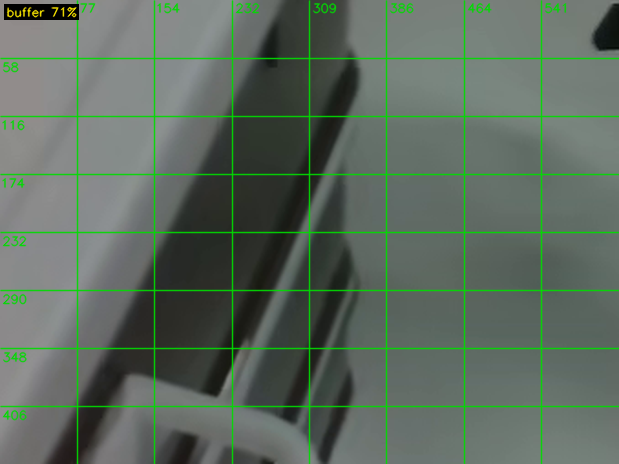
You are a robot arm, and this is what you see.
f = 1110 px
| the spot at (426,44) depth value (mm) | 435 |
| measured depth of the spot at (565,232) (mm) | 406 |
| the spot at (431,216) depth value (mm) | 410 |
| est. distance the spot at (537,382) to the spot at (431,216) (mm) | 72 |
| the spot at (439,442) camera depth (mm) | 381 |
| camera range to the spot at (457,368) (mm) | 390 |
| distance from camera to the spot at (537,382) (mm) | 387 |
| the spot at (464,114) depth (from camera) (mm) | 424 |
